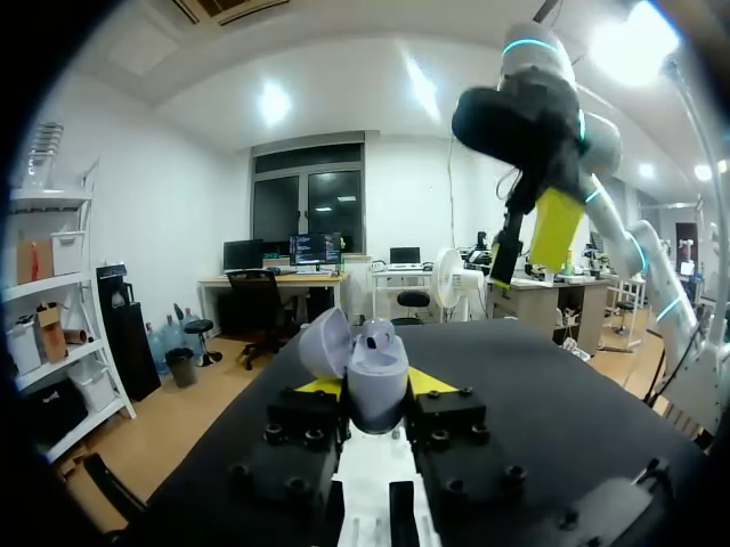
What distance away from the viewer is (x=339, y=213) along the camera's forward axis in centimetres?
296.1

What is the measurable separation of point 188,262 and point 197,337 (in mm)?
835

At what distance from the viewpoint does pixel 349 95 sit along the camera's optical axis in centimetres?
180.5

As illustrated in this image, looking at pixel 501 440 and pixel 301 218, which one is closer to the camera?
pixel 501 440

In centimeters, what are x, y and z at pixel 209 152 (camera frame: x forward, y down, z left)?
(211.5, -156.1, 204.7)

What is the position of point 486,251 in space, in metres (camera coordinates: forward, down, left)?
(1.751, -0.219, -0.875)

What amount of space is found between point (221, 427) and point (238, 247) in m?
2.661

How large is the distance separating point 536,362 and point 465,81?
89.56 inches

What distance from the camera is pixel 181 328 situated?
165.7 centimetres

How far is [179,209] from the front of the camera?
1814 millimetres

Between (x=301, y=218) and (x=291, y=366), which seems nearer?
(x=291, y=366)

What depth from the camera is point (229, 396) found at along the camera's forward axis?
1343mm

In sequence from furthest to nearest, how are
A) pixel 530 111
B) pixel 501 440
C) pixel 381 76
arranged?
pixel 381 76 > pixel 501 440 > pixel 530 111

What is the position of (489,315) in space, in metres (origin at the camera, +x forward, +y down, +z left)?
(1.779, 0.294, -0.925)

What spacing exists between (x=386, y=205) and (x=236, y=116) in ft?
6.808

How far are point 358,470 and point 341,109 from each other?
2.765m

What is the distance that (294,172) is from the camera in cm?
289.9

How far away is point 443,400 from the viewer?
7.6 cm

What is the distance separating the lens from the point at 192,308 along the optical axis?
2.058 meters

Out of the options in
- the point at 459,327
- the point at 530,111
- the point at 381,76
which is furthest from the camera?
the point at 381,76

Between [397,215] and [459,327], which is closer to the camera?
[459,327]

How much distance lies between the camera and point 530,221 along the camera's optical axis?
255.1cm

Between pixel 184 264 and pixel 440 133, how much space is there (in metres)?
3.392
